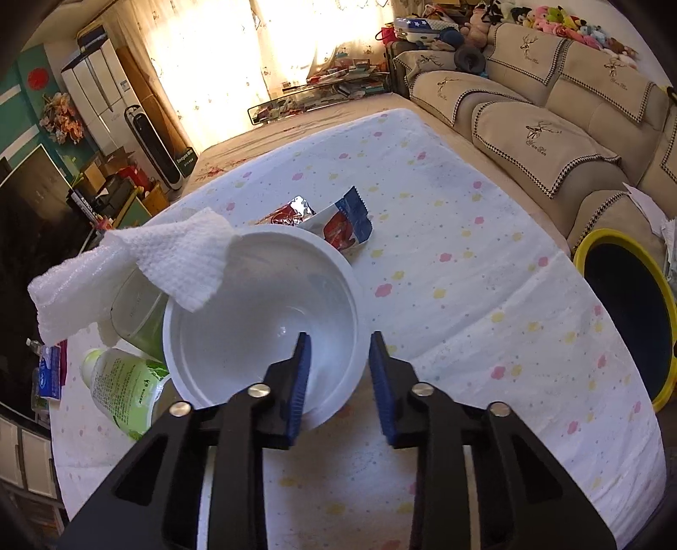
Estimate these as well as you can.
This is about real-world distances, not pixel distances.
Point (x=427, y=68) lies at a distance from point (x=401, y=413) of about 202.6 centimeters.
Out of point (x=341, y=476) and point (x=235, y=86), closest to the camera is point (x=341, y=476).
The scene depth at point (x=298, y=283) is 12.9 centimeters.
